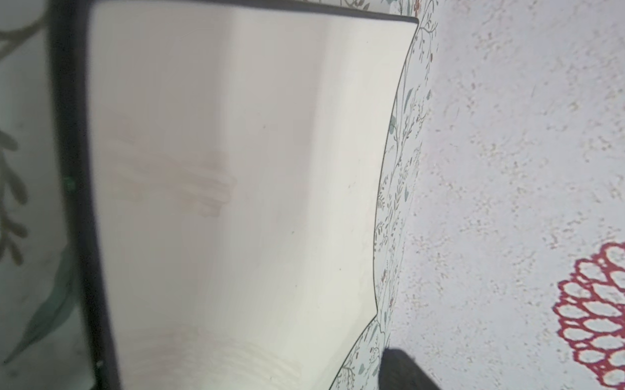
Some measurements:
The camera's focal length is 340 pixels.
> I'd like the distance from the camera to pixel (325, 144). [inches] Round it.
roughly 7 inches
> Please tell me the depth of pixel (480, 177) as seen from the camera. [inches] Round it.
roughly 18 inches
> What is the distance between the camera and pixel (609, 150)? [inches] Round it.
roughly 15 inches
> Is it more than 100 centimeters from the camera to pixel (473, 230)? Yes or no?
no
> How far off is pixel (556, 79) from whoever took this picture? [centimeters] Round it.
roughly 39 centimeters
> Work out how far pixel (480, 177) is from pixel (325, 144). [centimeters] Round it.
roughly 35 centimeters
